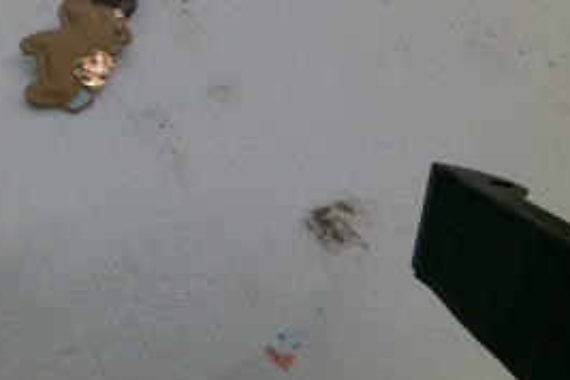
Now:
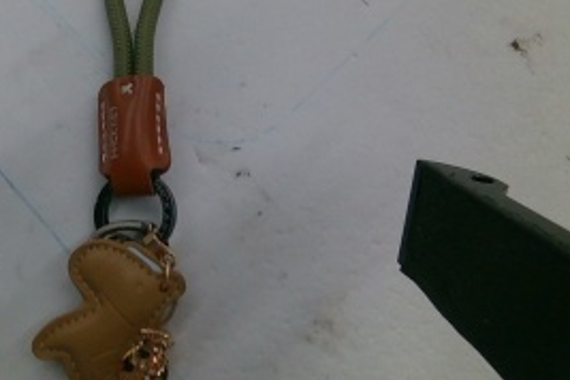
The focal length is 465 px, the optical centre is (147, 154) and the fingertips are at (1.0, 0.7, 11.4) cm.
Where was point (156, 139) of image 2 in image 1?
out of view
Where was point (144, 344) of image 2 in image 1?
[95, 57]
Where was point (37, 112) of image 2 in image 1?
out of view
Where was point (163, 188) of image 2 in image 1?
out of view
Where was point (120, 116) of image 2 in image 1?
out of view
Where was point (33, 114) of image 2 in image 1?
out of view
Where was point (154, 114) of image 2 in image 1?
out of view
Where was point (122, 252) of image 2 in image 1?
[95, 7]
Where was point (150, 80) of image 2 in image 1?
out of view
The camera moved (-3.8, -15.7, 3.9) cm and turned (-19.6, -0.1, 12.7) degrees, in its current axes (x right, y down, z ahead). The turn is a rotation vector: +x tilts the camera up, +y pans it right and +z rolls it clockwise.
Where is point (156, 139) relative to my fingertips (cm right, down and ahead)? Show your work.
Match in image 1: out of view, so can't triangulate
Estimated depth ~ 15.1 cm
Right of the camera = (x - centre x) * depth / focal length = (156 - 147) * 15.1 / 465 = 0.3 cm
Down from the camera = (y - centre y) * depth / focal length = (139 - 154) * 15.1 / 465 = -0.5 cm
Offset = (right, down, depth) - fingertips = (0.3, -0.5, 15.1) - (1.0, 0.7, 11.4) = (-0.7, -1.2, 3.7) cm
Would the fingertips close on that exact spot? no
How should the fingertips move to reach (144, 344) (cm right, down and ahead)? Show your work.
Match in image 1: (95, 57)
Lens distortion: small
With the camera's turn undone = (95, 57) rotated by (19.6, 0.1, -12.7) degrees = (46, -111)
Shift in y = -111 - 344 = -455 px
Pixels from centre = -111 - 154 = -265 px
Depth = (focal length * move down - pixels from centre * move ahead) / shift = (465 * (-15.7) - (-265) * 3.9) / (-455) = (-7300.5 - (-1033.5)) / (-455) = -6267 / (-455) = 13.8 cm
Right of the camera = (x - centre x) * depth / focal length = (144 - 147) * 13.8 / 465 = -0.1 cm
Down from the camera = (y - centre y) * depth / focal length = (344 - 154) * 13.8 / 465 = 5.6 cm
Offset = (right, down, depth) - fingertips = (-0.1, 5.6, 13.8) - (1.0, 0.7, 11.4) = (-1.1, 4.9, 2.4) cm
Would the fingertips close on that exact spot? no
